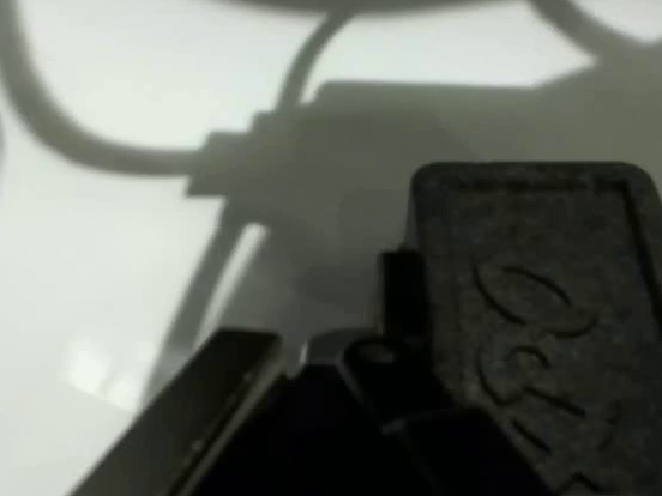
Checking: how far is the eraser at (563, 337) from my camera right now? Answer in a sentence.

It's roughly 0.145 meters from the lens.

Is the surface at (551, 477) less than 0.2 meters away from where the picture was taken? Reply YES or NO.

YES

Depth of the surface at (439, 227) from the viewer? Answer in a sentence.

It's roughly 0.159 meters from the lens.

Based on this photo, what's the distance between the eraser at (563, 337) and the surface at (632, 368)? Answer in a sentence.

I'd say 0.012 meters.

If you measured straight from the surface at (601, 298) to the surface at (149, 419) with a ruler, what would you get? Answer in a sentence.

I get 0.081 meters.

